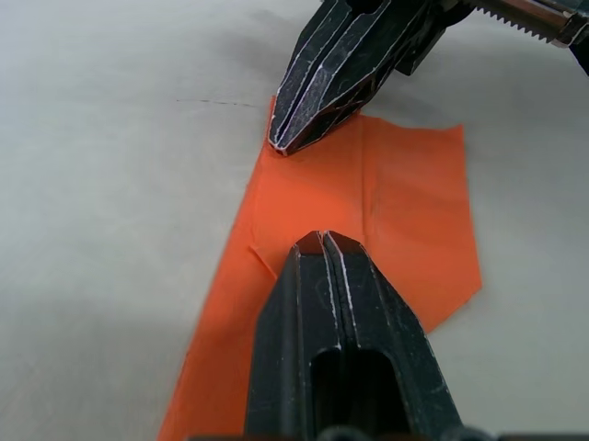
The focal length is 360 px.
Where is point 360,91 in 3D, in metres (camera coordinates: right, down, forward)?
(0.021, -0.042, 0.117)

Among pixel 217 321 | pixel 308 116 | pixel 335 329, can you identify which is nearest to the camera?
pixel 335 329

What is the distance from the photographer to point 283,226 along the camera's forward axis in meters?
0.101

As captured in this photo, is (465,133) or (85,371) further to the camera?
(465,133)

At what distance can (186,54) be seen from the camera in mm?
147

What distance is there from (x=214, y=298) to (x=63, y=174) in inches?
2.44

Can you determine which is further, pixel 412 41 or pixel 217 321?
pixel 412 41

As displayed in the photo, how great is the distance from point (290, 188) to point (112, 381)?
0.224 feet

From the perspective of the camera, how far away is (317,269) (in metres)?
0.072

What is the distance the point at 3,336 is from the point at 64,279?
0.017 meters

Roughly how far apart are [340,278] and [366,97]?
7.6cm

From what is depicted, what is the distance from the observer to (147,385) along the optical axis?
77 mm

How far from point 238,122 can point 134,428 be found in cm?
9.5

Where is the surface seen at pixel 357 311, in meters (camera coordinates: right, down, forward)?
(0.011, 0.016, 0.064)

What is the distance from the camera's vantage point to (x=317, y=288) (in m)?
0.068

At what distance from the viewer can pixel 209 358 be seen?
7.9 centimetres

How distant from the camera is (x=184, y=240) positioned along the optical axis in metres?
0.099

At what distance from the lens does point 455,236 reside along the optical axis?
0.360ft

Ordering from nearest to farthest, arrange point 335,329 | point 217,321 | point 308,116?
point 335,329 < point 217,321 < point 308,116

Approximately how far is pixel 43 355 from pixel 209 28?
14.0cm

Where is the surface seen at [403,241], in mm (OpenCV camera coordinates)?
(32, 6, 108)

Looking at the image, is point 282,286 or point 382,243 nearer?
point 282,286

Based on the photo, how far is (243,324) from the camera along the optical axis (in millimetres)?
83
